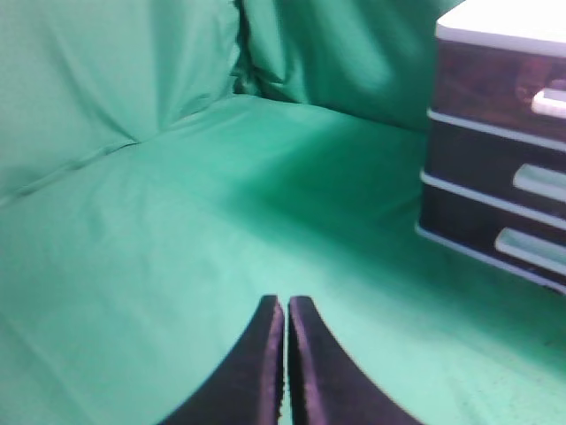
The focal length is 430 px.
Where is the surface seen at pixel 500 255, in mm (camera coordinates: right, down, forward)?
(275, 75, 556)

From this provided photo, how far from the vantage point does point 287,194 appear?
75.0 cm

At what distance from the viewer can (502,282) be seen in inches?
21.60

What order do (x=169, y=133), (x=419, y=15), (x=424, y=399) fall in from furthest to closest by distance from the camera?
(x=169, y=133)
(x=419, y=15)
(x=424, y=399)

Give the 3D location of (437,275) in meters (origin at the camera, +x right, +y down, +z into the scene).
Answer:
(0.199, 0.104, 0.570)

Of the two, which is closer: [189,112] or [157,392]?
[157,392]

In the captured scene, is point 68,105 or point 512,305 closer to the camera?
point 512,305

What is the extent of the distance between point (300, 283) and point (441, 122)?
272mm

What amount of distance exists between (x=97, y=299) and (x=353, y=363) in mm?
597

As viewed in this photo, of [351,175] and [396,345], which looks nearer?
[396,345]

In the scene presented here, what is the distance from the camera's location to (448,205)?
1.903 ft

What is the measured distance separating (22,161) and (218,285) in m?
0.464

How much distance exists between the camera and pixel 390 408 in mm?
69

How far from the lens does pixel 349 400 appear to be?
70 millimetres

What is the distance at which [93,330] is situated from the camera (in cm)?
56.1

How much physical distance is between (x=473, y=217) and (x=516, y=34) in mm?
235

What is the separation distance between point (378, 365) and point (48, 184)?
70.9 cm

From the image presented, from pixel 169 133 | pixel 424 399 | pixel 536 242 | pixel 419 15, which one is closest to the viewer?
pixel 424 399

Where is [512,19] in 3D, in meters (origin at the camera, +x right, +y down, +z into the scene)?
(0.227, -0.176, 0.437)

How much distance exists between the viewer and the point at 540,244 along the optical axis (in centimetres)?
50.4

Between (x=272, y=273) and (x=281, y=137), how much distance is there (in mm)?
384

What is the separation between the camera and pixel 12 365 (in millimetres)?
531

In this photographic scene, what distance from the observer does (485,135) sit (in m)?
0.482
